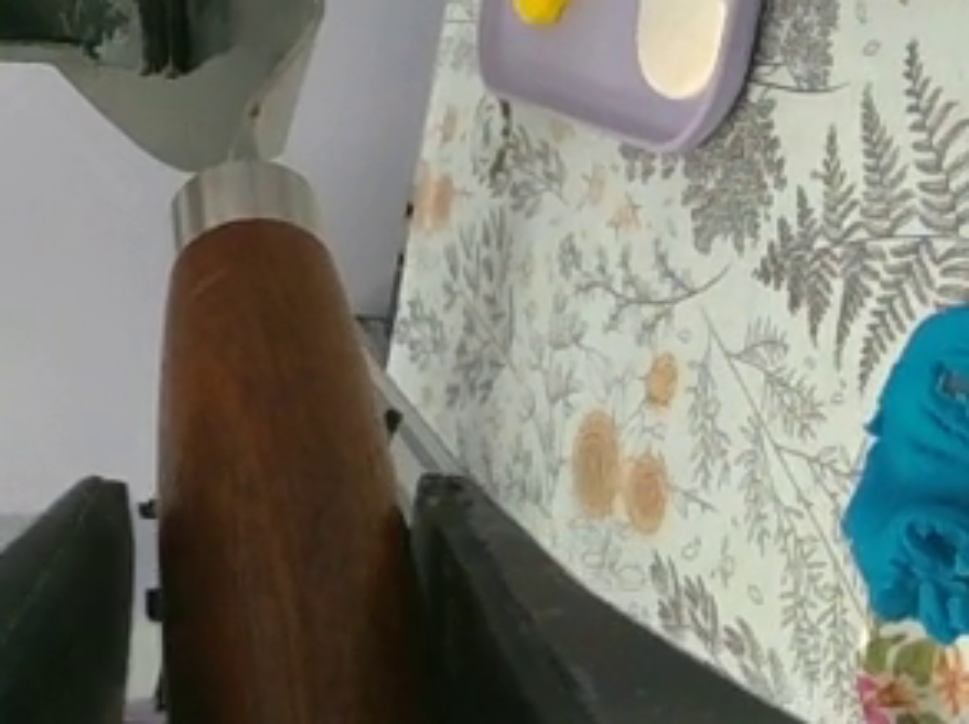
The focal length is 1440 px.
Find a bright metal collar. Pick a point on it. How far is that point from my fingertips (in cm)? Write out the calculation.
Where the fingertips would meet: at (273, 500), depth ≈ 14.9 cm
Bright metal collar: at (239, 203), depth ≈ 16.8 cm
Ahead = object depth - fingertip depth = 16.8 - 14.9 = 1.9 cm
Right of the fingertips ≈ -0.4 cm
Down from the fingertips ≈ -3.2 cm
Total distance = √(ahead² + right² + down²) = √(1.9² + (-0.4)² + (-3.2)²) = 3.7 cm
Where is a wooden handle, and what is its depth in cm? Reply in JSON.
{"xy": [256, 342], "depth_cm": 14.8}
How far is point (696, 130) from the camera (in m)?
0.453
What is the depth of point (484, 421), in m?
0.640
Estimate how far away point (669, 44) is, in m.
0.479
